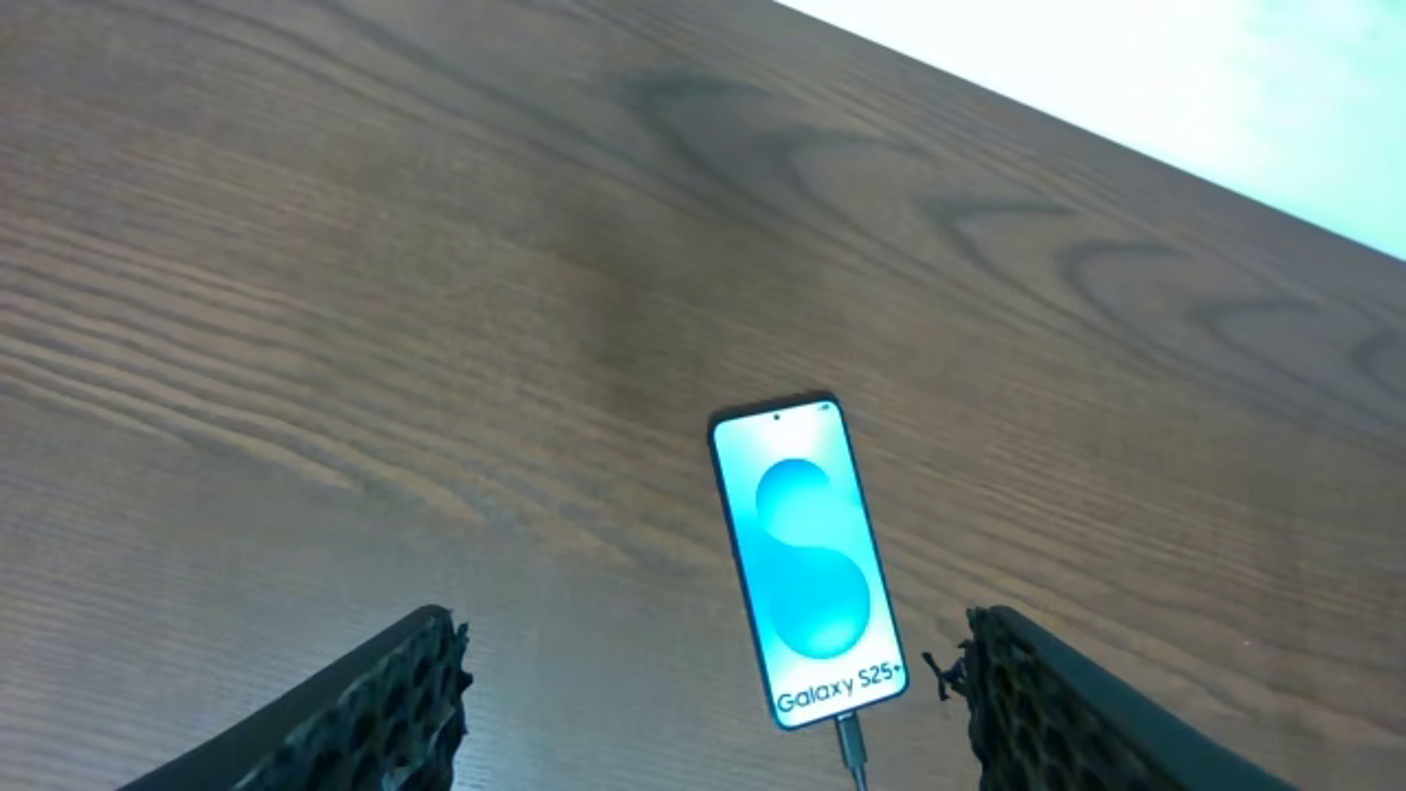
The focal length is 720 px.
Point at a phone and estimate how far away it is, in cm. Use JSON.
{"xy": [827, 640], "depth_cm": 35.9}
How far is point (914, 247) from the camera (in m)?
0.429
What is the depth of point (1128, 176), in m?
0.481
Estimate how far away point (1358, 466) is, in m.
0.476
